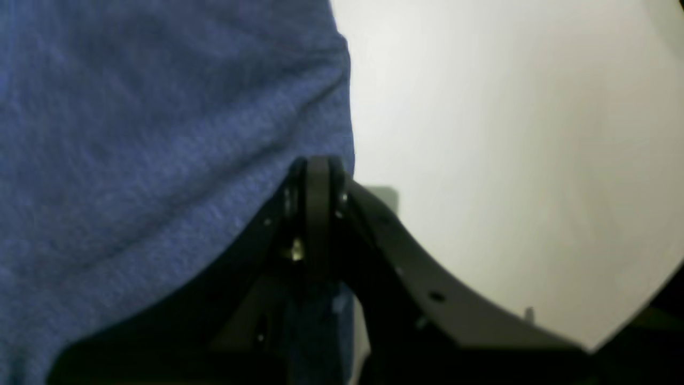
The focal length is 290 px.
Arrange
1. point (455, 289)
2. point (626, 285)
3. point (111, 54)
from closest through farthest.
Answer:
point (455, 289) → point (111, 54) → point (626, 285)

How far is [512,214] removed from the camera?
0.131 metres

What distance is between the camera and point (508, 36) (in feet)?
0.403

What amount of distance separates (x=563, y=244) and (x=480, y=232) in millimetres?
44

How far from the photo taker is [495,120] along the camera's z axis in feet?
0.412

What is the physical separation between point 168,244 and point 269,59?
0.077m

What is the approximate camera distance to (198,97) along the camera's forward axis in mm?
105

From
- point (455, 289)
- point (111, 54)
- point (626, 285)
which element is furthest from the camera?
point (626, 285)

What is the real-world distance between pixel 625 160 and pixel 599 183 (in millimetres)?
17

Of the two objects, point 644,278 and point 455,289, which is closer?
point 455,289

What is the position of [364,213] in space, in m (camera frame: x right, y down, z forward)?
(0.007, 0.006, 0.085)

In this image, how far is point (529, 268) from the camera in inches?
5.31

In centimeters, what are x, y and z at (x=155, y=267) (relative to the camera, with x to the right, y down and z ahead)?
(-6.9, 2.8, 10.9)

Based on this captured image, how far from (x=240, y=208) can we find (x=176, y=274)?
0.112 ft

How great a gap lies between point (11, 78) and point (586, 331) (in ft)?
0.866

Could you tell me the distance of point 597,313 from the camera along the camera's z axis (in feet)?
0.468

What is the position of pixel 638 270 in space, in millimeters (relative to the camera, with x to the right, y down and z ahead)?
(148, 39, 144)

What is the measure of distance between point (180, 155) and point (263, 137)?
0.099 ft

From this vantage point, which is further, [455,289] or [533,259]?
[533,259]

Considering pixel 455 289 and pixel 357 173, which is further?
pixel 357 173

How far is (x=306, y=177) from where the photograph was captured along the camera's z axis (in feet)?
0.323

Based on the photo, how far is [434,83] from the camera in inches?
4.74

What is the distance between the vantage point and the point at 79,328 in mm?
110
